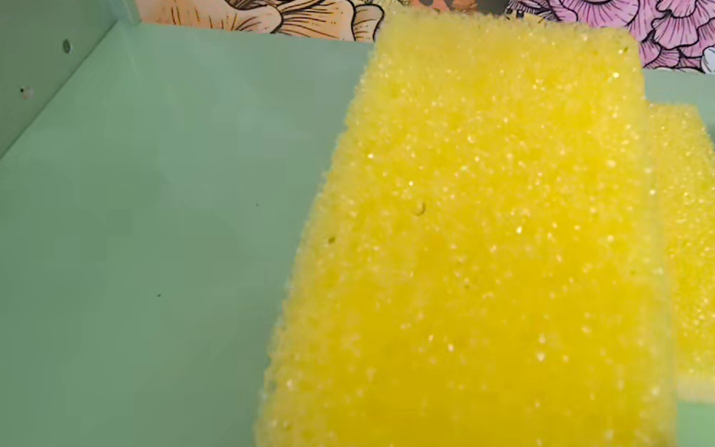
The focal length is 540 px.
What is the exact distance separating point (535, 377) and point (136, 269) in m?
0.147

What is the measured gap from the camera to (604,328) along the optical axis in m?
0.089

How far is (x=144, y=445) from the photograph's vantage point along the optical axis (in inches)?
6.35

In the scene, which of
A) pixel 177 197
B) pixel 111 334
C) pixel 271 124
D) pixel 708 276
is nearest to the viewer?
pixel 708 276

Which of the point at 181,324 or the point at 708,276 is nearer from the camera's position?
the point at 708,276

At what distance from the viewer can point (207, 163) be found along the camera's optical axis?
0.748ft

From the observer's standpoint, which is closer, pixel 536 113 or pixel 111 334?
pixel 536 113

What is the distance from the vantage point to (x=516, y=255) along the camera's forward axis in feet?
0.325

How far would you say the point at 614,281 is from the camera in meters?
0.094

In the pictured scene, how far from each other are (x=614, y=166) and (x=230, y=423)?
0.386ft

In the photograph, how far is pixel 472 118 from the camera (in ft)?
0.392

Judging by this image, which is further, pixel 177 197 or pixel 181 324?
pixel 177 197

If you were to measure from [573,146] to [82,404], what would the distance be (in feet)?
0.469

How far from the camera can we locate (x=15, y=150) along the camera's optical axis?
0.238 m

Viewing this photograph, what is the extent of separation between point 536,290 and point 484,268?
0.39 inches

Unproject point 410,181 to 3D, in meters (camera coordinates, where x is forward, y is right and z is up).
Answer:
(0.112, 0.011, 0.008)

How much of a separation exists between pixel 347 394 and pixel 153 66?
0.729ft

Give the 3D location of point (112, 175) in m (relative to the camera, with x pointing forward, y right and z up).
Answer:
(0.226, -0.087, 0.018)

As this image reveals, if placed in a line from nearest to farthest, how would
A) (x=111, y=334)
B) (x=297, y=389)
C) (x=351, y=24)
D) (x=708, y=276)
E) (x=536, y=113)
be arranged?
1. (x=297, y=389)
2. (x=536, y=113)
3. (x=708, y=276)
4. (x=111, y=334)
5. (x=351, y=24)

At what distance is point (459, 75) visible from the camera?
0.418ft

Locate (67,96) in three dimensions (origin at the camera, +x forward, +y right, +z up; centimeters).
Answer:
(25.9, -11.8, 5.2)

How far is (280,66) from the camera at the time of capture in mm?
268
